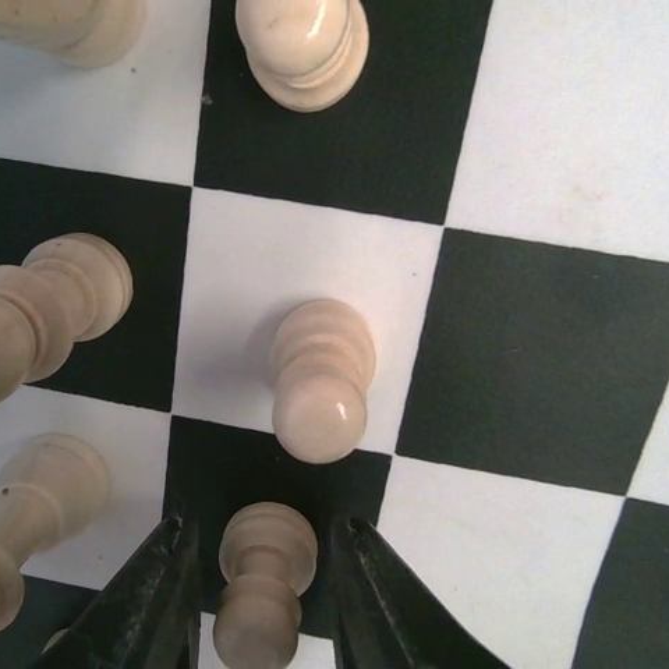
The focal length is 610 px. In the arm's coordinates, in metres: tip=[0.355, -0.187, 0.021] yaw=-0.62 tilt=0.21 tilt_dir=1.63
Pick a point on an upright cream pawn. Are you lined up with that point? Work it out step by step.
Upright cream pawn: pixel (264, 577)
Where the gripper would land: (263, 551)
Error right in the image ≈ 0.001 m
Error up in the image ≈ 0.002 m
Image right, in the arm's axes = (cos(yaw), sin(yaw)) = (cos(-0.62), sin(-0.62)) = (0.814, -0.581)
Image up, in the arm's axes = (-sin(yaw), cos(yaw)) = (0.581, 0.814)
Move = error right * image right + error up * image up = 0.001 * (0.814, -0.581) + 0.002 * (0.581, 0.814) = (0.002, 0.001) m
Goal = tip + move = (0.355, -0.187) + (0.002, 0.001) = (0.357, -0.186) m
Distance to move = sqrt(0.002^2 + 0.001^2) = 0.002 m
Lined up (within 0.02 m)? 0.002 < 0.02, so yes
